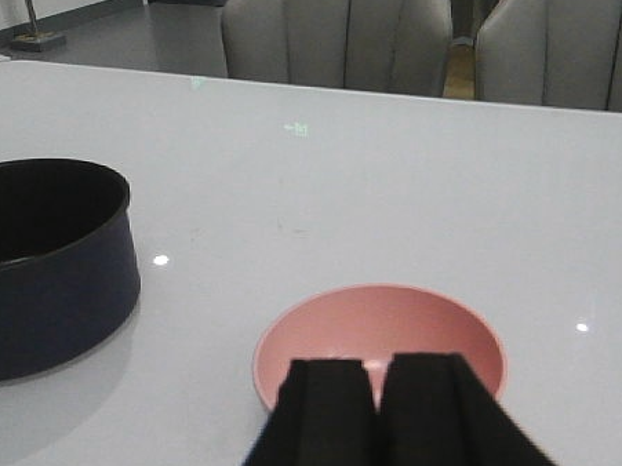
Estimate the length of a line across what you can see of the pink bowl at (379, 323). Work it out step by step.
Actual size ~ 13.9 cm
Edges: (256, 349), (498, 337)
Size in pixels = sqrt((498 - 256)**2 + (349 - 337)**2) = 242 px
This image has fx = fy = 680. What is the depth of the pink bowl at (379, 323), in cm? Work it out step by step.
Depth = focal length * actual size / size in pixels = 680 * 13.9 / 242 = 39.1 cm
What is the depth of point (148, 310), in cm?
49.9
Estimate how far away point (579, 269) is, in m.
0.545
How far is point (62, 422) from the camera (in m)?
0.403
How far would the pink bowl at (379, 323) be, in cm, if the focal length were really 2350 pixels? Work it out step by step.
Depth = focal length * actual size / size in pixels = 2350 * 13.9 / 242 = 135.0 cm
